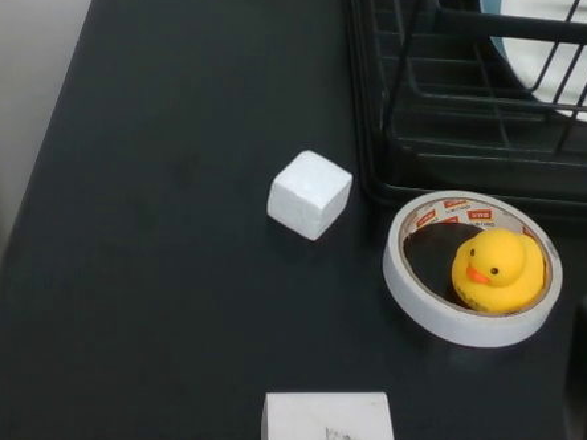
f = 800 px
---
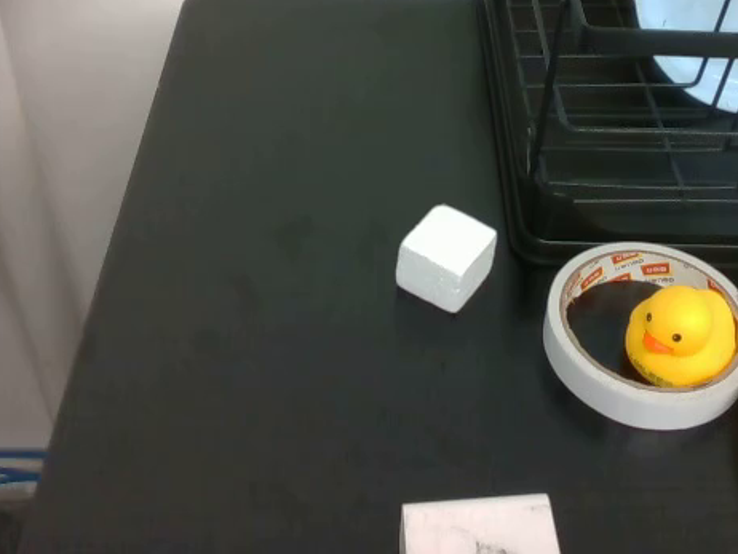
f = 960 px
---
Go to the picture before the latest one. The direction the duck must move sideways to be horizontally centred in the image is left.
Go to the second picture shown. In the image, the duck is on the right.
